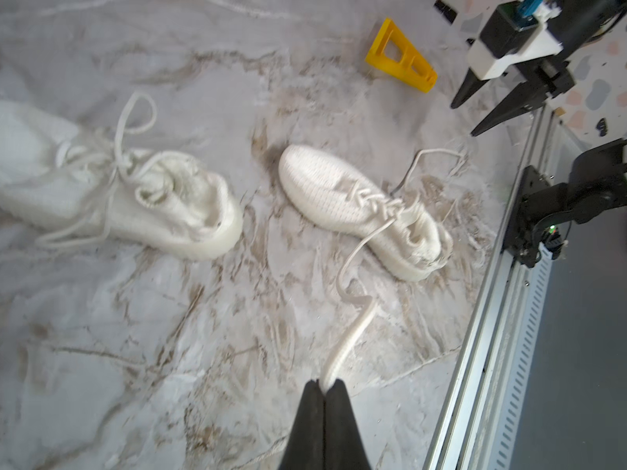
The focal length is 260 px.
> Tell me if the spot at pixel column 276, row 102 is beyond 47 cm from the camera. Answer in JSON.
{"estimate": false}
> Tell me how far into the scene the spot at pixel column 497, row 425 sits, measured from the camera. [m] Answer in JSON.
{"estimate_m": 0.350}
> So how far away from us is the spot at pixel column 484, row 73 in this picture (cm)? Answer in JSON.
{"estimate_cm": 25.3}
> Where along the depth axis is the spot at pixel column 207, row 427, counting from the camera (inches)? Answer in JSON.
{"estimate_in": 9.8}
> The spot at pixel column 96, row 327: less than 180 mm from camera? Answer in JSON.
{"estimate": false}
